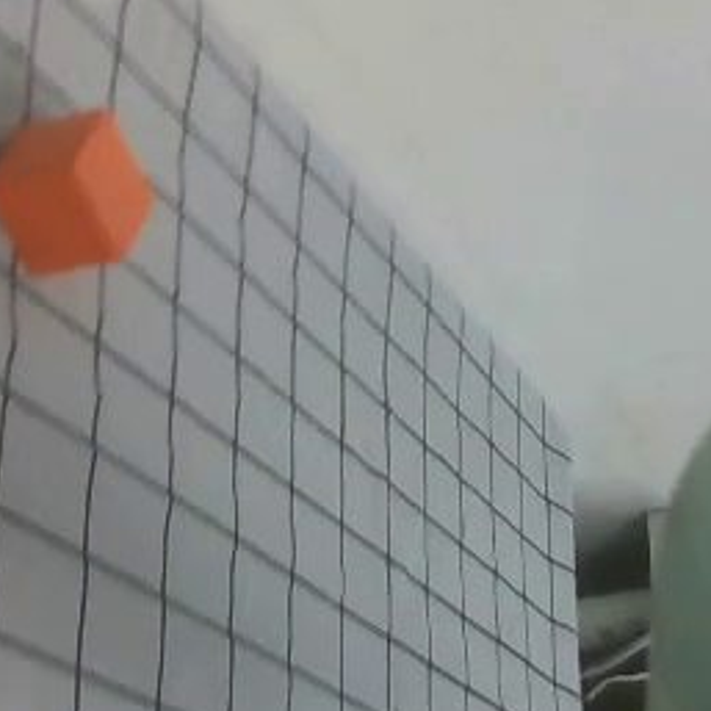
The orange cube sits 16.9 inches from the camera.
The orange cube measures 1.6 inches across.
